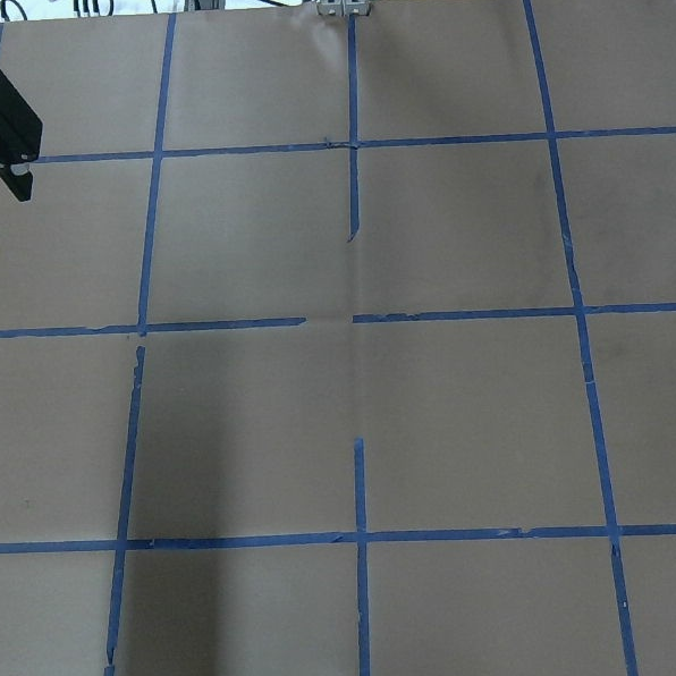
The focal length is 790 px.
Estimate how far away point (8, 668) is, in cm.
75.1
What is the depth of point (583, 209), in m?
0.927
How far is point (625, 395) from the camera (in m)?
0.832
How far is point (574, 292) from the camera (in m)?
0.881
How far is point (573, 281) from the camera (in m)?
0.890
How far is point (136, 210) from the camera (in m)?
0.958
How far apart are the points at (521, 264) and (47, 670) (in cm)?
64.3
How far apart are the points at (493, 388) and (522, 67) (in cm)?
44.0
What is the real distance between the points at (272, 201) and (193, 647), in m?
0.503
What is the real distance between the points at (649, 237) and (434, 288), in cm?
25.3
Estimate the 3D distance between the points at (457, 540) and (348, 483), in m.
0.121
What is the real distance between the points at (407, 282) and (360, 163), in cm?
17.4
